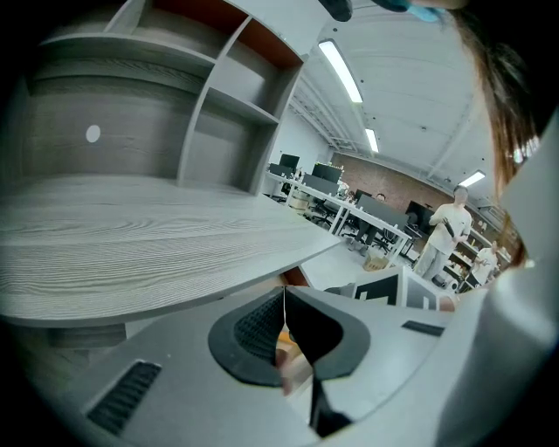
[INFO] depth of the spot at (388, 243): 315 centimeters.
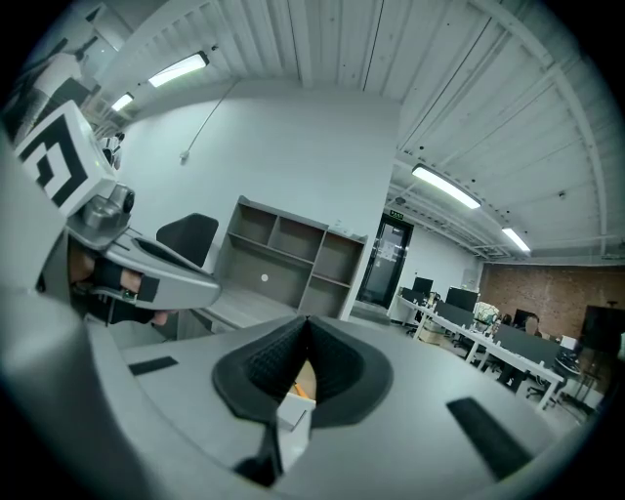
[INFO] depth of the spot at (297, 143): 103 centimeters.
